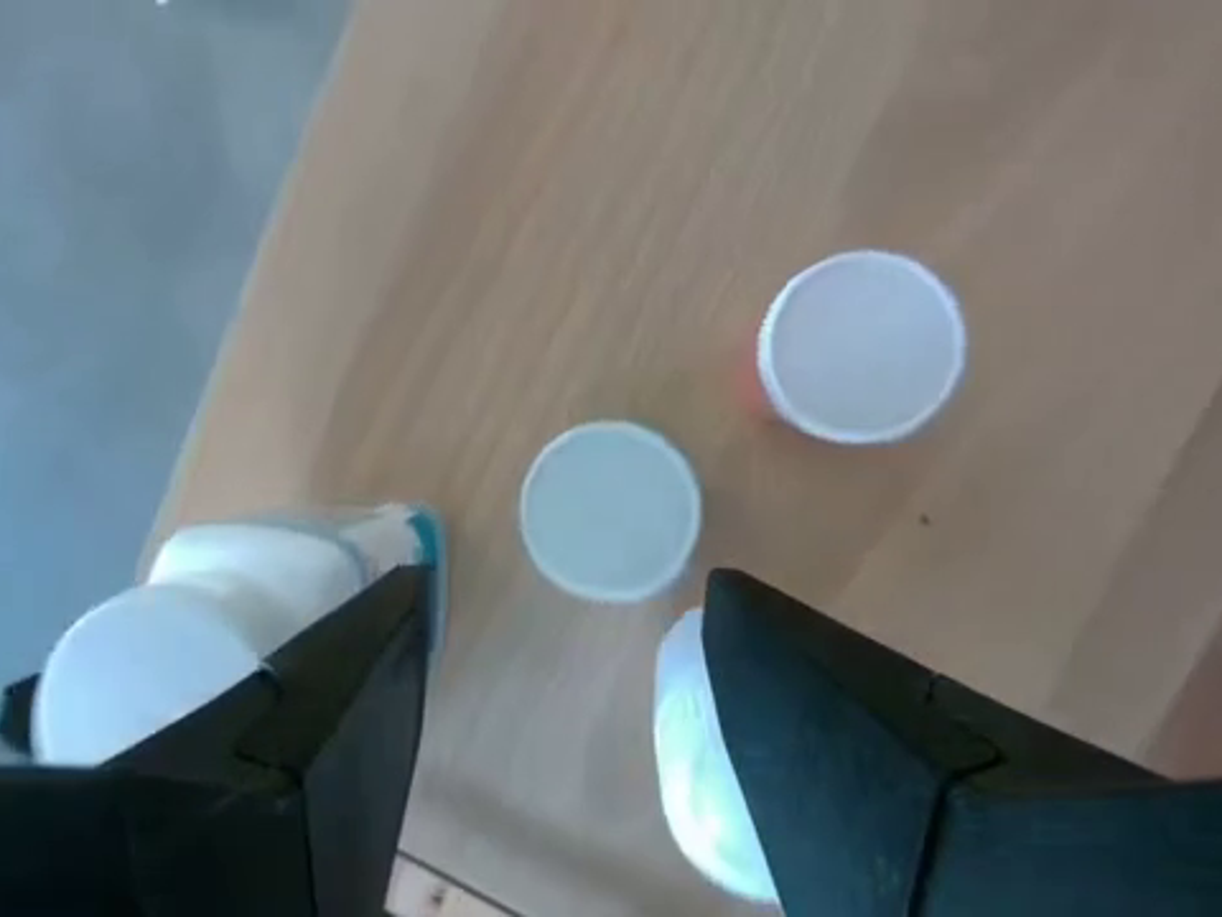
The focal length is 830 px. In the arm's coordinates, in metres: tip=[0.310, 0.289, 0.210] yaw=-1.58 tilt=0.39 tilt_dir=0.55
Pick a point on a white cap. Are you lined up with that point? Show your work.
White cap: pixel (612, 487)
Where the gripper would land: (593, 594)
Error right in the picture ~ 0.003 m
Error up in the picture ~ 0.015 m
Picture right, in the arm's axes = (cos(yaw), sin(yaw)) = (cos(-1.58), sin(-1.58)) = (-0.009, -1.000)
Picture up, in the arm's axes = (-sin(yaw), cos(yaw)) = (1.000, -0.009)
Move = error right * picture right + error up * picture up = 0.003 * (-0.009, -1.000) + 0.015 * (1.000, -0.009) = (0.015, -0.003) m
New position = tip + move = (0.310, 0.289) + (0.015, -0.003) = (0.325, 0.286) m
Distance to move = sqrt(0.015**2 + (-0.003)**2) = 0.015 m
Lined up (within 0.02 m)? 0.015 < 0.02, so yes
